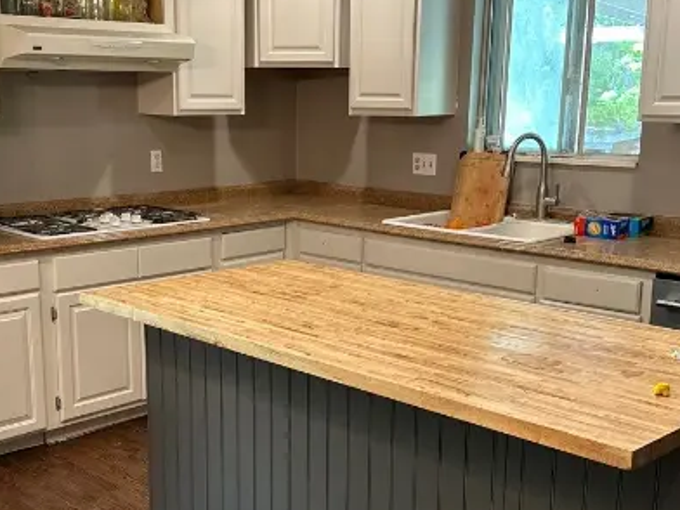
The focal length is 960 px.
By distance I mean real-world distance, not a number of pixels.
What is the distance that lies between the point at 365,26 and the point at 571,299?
5.58 feet

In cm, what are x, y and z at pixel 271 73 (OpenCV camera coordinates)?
(-37, -96, 513)

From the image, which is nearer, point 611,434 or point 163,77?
point 611,434

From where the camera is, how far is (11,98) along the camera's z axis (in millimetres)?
4116

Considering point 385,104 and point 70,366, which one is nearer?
point 70,366

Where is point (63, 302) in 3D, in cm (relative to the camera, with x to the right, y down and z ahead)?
(-110, 19, 374)

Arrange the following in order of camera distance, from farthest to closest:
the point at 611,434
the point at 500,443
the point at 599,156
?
the point at 599,156 → the point at 500,443 → the point at 611,434

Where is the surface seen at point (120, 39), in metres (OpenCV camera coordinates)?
(-0.89, -0.88, 3.91)

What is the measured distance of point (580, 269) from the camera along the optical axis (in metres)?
3.57

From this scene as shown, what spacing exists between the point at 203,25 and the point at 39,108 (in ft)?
2.76

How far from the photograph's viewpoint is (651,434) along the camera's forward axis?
163 centimetres

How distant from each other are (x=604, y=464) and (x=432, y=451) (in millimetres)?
545

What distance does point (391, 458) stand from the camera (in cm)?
227

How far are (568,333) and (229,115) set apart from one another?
9.51ft

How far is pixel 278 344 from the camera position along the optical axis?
2.16m

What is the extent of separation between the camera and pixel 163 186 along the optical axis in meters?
4.75

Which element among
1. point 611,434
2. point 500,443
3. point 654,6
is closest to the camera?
point 611,434

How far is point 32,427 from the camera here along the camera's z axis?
375 cm

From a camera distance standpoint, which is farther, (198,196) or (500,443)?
(198,196)

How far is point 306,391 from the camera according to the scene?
244 cm

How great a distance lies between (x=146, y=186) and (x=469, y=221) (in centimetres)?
157

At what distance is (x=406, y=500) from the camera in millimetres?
2249

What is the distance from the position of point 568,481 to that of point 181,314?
1.04m
